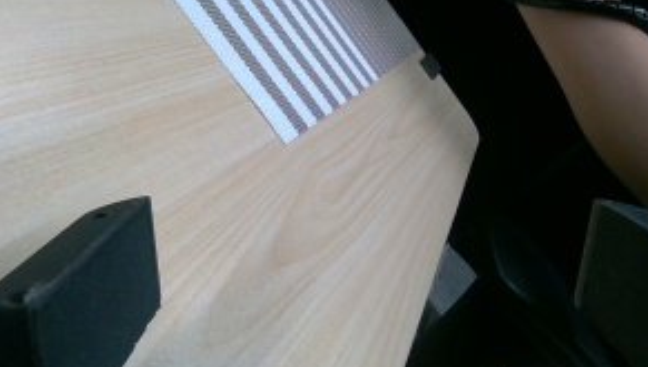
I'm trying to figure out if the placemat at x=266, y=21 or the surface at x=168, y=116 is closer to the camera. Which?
The surface at x=168, y=116
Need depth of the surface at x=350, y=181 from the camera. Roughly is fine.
24 cm
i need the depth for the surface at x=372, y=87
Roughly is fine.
32 cm
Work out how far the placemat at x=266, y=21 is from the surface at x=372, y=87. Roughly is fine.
9 cm
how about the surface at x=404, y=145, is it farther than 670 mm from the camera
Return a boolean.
False
